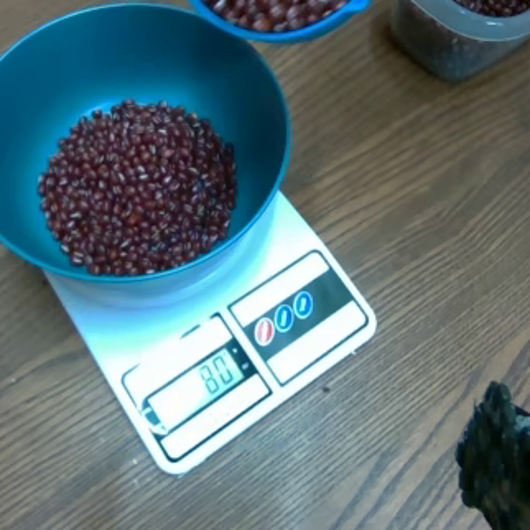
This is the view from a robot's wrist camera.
**Question:** how far till the fingertips are even with the bowl seen at (142, 51)
(1) 10.6 inches
(2) 6.2 inches
**Answer:** (1)

**Question:** In 3D, how far are the fingertips from the scale seen at (208, 351)?
(1) 2.6 inches
(2) 8.5 inches
(3) 4.7 inches
**Answer:** (2)

**Question:** Tell me the sideways distance I'd have to cover to line up with the bowl seen at (142, 51).
(1) left 1.9 inches
(2) right 1.9 inches
**Answer:** (1)

